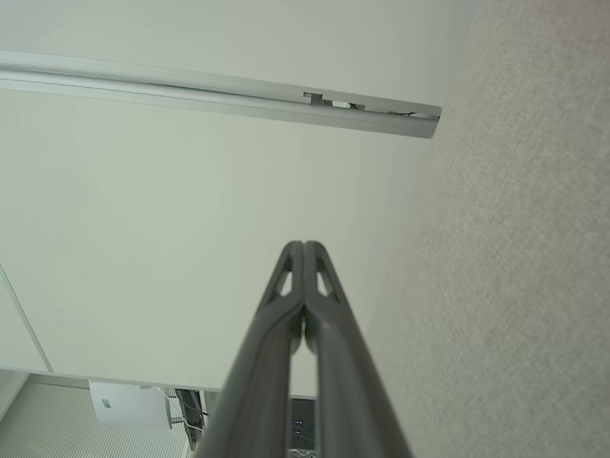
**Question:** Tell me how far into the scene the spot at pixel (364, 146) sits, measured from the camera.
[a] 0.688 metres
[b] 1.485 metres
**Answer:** [a]

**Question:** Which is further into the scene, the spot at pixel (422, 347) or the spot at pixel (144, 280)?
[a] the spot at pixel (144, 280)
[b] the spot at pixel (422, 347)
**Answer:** [a]

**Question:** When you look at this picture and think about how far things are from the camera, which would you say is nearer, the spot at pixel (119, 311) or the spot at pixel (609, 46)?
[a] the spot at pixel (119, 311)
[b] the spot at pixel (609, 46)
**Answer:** [b]

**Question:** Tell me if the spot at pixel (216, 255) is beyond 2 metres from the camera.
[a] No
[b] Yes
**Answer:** [a]

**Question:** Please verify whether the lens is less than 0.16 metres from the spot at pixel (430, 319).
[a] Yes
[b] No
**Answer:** [b]

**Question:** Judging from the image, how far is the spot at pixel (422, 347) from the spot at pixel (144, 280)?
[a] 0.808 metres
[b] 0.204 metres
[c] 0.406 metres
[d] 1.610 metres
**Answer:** [a]

